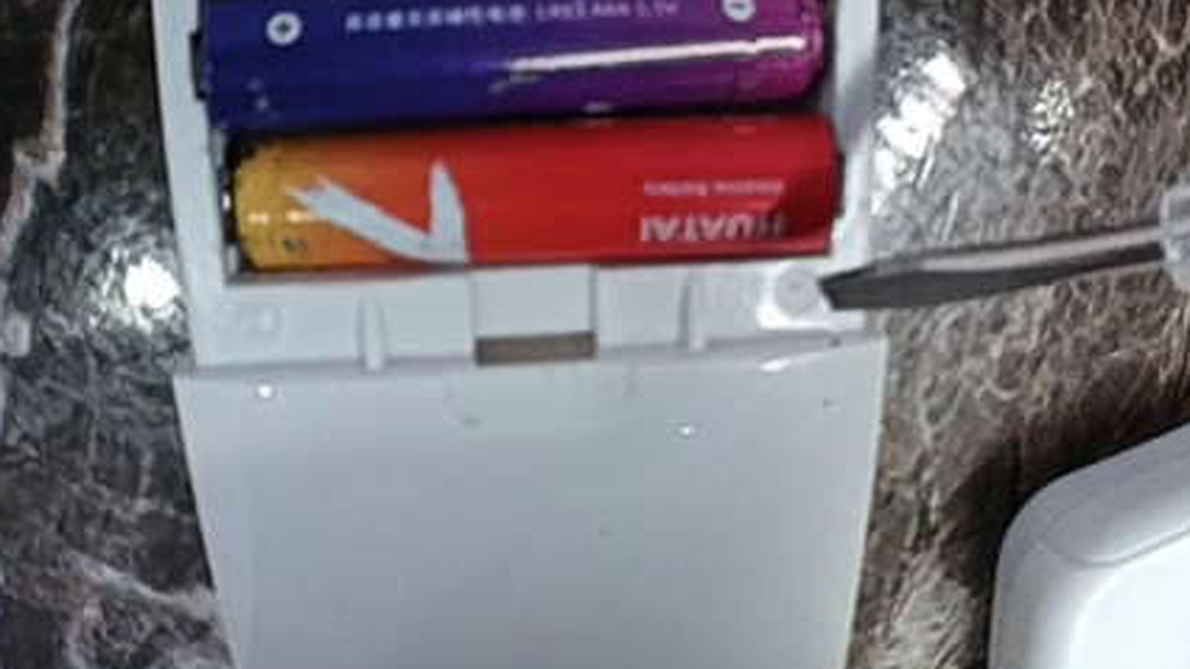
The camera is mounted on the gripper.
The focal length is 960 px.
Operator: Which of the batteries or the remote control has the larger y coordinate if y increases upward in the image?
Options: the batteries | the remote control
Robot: the batteries
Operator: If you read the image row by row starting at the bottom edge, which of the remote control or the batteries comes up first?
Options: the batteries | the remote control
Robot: the remote control
